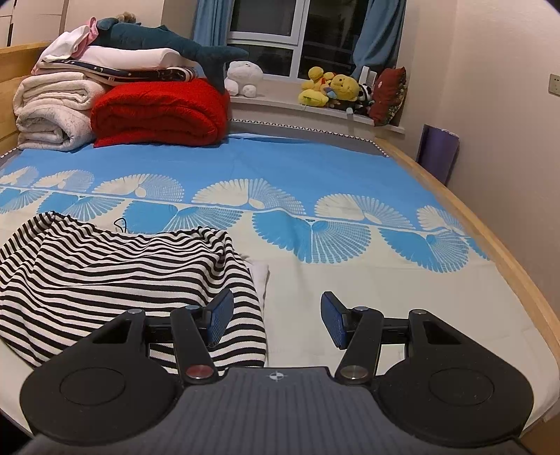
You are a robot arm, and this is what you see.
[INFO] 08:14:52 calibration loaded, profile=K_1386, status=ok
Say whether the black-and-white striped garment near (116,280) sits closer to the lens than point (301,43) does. yes
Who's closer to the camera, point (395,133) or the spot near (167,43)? the spot near (167,43)
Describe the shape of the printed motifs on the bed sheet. The printed motifs are shaped like rounded fans or scallops.
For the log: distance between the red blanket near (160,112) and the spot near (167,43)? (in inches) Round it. 15 in
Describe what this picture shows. A black two-jawed gripper points toward a bed with a striped garment lying on it, with folded bedding at the far end and stuffed toys by a window.
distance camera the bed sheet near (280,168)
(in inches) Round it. 33 in
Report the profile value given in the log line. The profile value is K_1386.
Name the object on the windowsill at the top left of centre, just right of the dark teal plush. a white stuffed toy
